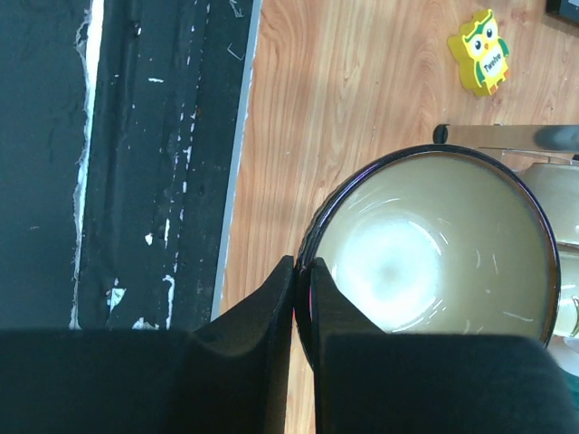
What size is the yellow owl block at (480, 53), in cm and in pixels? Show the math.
Real size ≈ 7.1 cm
Endpoints: (469, 22), (494, 92)
Apparent size = sqrt((494 - 469)^2 + (92 - 22)^2) = 74 px
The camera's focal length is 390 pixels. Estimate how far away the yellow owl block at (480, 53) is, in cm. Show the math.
Depth = focal length * real size / apparent size = 390 * 7.1 / 74 = 37.4 cm
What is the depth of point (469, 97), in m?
0.393
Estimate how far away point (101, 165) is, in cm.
24.0
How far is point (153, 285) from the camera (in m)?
0.271
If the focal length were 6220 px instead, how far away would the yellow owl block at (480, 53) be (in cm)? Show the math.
Depth = focal length * real size / apparent size = 6220 * 7.1 / 74 = 596.8 cm
